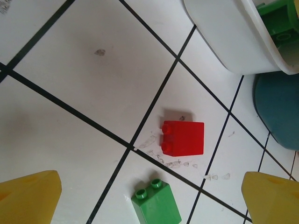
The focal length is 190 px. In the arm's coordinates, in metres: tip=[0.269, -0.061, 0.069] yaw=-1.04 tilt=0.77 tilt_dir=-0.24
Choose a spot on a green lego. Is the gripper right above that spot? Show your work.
Green lego: pixel (156, 204)
Going straight down, the gripper lands at: (107, 160)
Error right in the image ≈ 0.037 m
Error up in the image ≈ -0.037 m
Image right, in the arm's axes = (cos(yaw), sin(yaw)) = (cos(-1.04), sin(-1.04)) = (0.506, -0.862)
Image up, in the arm's axes = (-sin(yaw), cos(yaw)) = (0.862, 0.506)
Move = error right * image right + error up * image up = 0.037 * (0.506, -0.862) + (-0.037) * (0.862, 0.506) = (-0.013, -0.051) m
New position = tip + move = (0.269, -0.061) + (-0.013, -0.051) = (0.256, -0.112) m
Length of the move = sqrt((-0.013)^2 + (-0.051)^2) = 0.053 m
Lined up (within 0.02 m)? 0.053 >= 0.02, so no
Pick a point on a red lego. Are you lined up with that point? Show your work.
Red lego: pixel (183, 138)
Going straight down, the gripper lands at: (107, 160)
Error right in the image ≈ 0.065 m
Error up in the image ≈ 0.015 m
Image right, in the arm's axes = (cos(yaw), sin(yaw)) = (cos(-1.04), sin(-1.04)) = (0.506, -0.862)
Image up, in the arm's axes = (-sin(yaw), cos(yaw)) = (0.862, 0.506)
Move = error right * image right + error up * image up = 0.065 * (0.506, -0.862) + 0.015 * (0.862, 0.506) = (0.046, -0.048) m
New position = tip + move = (0.269, -0.061) + (0.046, -0.048) = (0.315, -0.109) m
Length of the move = sqrt(0.046^2 + (-0.048)^2) = 0.066 m
Lined up (within 0.02 m)? 0.066 >= 0.02, so no
